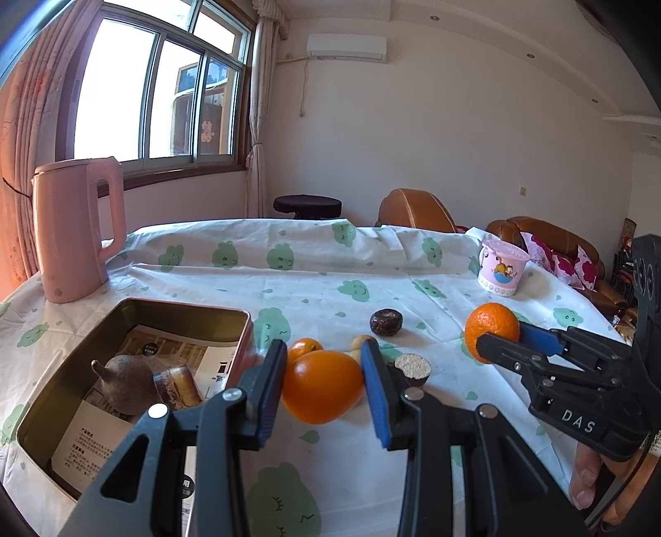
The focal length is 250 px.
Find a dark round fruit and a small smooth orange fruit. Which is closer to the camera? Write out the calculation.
Dark round fruit: pixel (384, 321), depth: about 26.5 cm
Small smooth orange fruit: pixel (322, 385), depth: about 9.8 cm
Comparison: 9.8 < 26.5
Answer: small smooth orange fruit
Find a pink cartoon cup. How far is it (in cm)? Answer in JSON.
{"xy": [503, 262], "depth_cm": 36.5}
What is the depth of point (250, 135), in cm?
198.5
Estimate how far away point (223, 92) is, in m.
1.62
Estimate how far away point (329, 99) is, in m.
2.01
